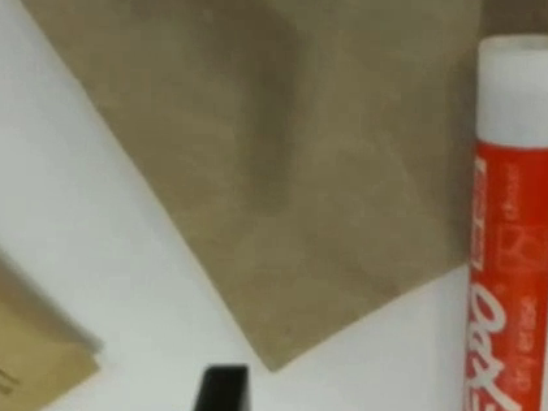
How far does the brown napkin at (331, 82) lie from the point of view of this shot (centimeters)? 17.7 centimeters
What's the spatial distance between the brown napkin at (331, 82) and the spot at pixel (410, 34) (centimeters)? 1.7 centimeters
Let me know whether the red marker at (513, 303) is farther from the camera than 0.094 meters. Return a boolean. true
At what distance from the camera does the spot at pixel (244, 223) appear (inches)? 7.3 inches
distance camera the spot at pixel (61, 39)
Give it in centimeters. 17.5 centimeters
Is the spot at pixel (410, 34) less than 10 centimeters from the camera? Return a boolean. false
